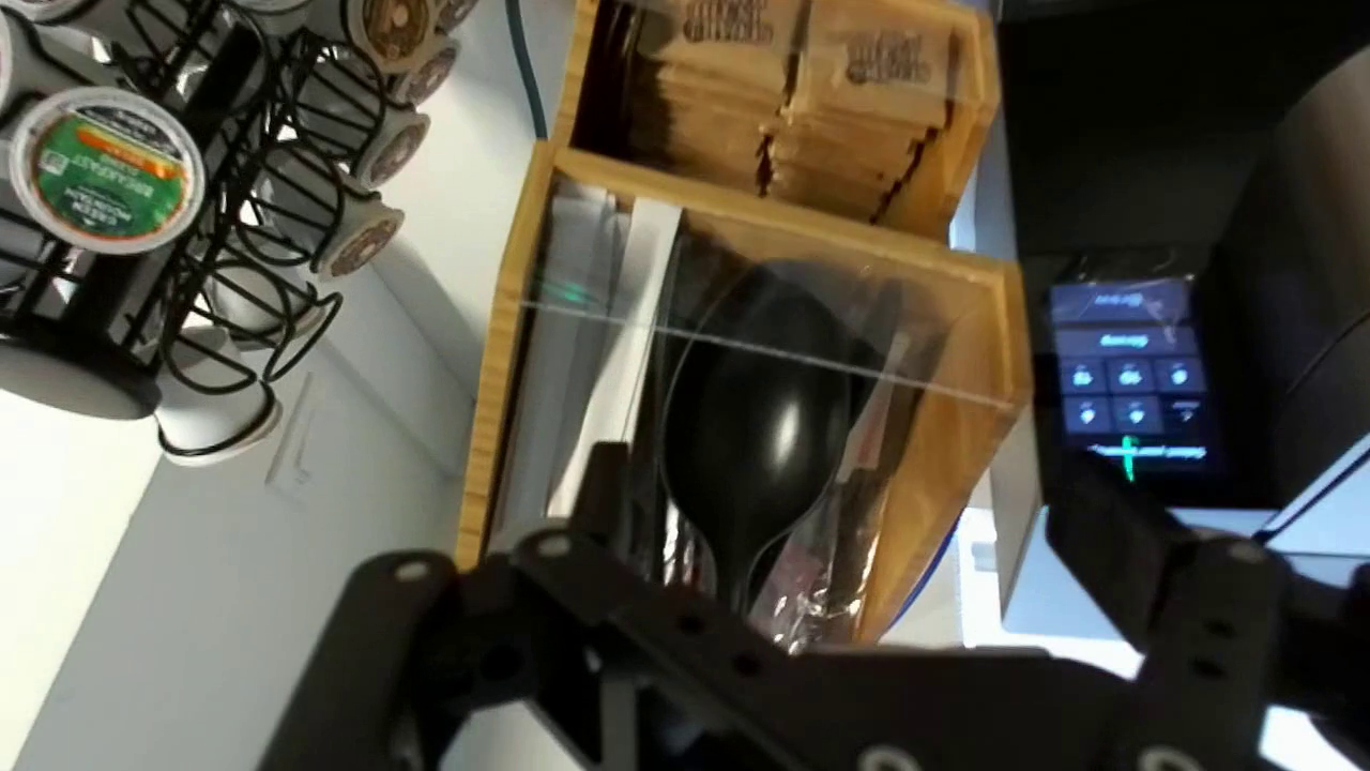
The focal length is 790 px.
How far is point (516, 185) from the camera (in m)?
0.668
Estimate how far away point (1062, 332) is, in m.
0.348
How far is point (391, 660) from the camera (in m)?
0.090
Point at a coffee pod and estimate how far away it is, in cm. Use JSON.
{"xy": [107, 167], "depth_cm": 24.5}
